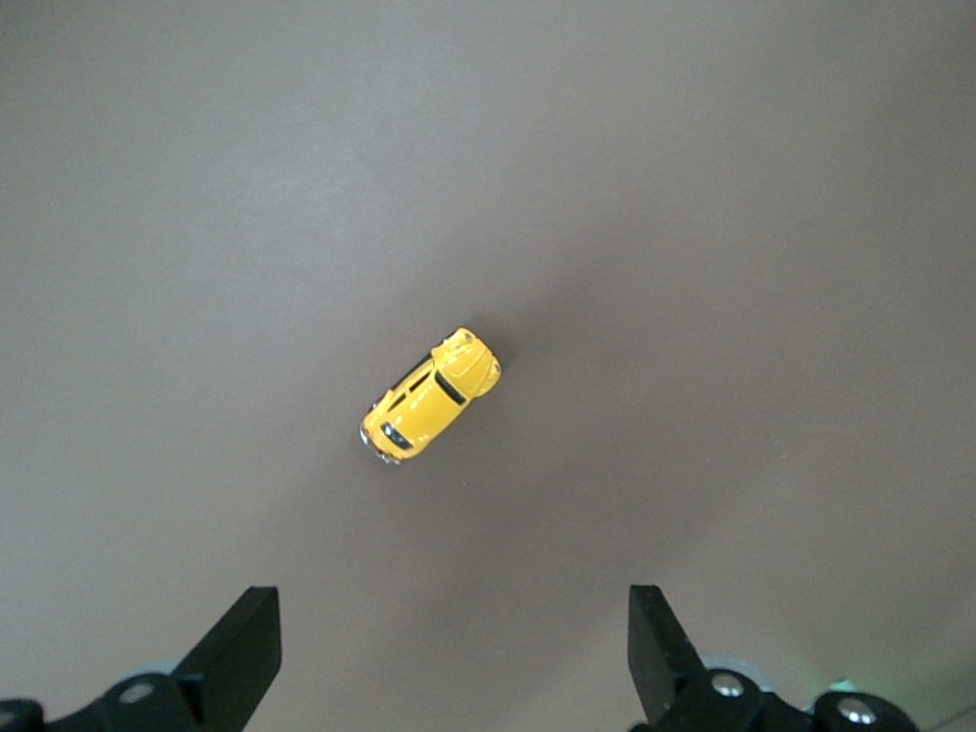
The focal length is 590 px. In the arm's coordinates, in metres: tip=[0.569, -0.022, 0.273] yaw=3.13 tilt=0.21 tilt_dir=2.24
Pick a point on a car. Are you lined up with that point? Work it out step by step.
Car: pixel (459, 369)
Going straight down, the gripper lands at: (426, 371)
Offset right in the image ≈ 0.023 m
Offset up in the image ≈ 0.000 m
Image right, in the arm's axes = (cos(yaw), sin(yaw)) = (cos(3.13), sin(3.13)) = (-1.000, 0.012)
Image up, in the arm's axes = (-sin(yaw), cos(yaw)) = (-0.012, -1.000)
Move = offset right × image right + offset up × image up = 0.023 × (-1.000, 0.012) + 0.000 × (-0.012, -1.000) = (-0.023, 0.000) m
Goal = tip + move = (0.569, -0.022) + (-0.023, 0.000) = (0.546, -0.022) m
Length of the move = √((-0.023)² + 0.000²) = 0.023 m
Lined up (within 0.02 m)? 0.023 ≥ 0.02, so no
